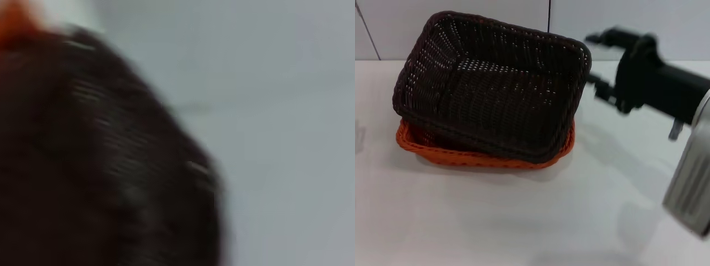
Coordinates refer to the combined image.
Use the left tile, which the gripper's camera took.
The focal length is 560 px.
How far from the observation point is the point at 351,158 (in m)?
0.926

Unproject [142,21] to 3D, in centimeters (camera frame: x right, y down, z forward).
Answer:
(-5.6, -18.0, 89.5)

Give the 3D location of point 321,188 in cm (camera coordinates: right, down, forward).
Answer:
(24.1, 9.3, 94.6)

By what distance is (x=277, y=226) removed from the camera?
96.9cm

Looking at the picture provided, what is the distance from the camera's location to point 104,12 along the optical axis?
89.9 cm

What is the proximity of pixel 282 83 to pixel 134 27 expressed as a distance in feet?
0.838

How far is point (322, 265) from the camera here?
3.169 ft

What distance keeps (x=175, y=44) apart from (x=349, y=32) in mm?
269

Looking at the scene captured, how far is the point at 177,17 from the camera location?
884 mm

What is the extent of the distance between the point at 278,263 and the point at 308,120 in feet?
0.840

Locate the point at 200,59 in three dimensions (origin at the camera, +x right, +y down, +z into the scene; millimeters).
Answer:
(38, -119, 909)

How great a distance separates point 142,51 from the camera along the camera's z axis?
91.8 centimetres

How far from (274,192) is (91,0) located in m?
0.441

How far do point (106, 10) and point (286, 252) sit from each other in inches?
20.01

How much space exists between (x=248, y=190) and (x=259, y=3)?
31.9 cm

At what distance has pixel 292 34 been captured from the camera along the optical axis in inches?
34.04

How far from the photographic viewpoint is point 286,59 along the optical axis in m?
0.883

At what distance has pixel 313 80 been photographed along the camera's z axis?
0.890m
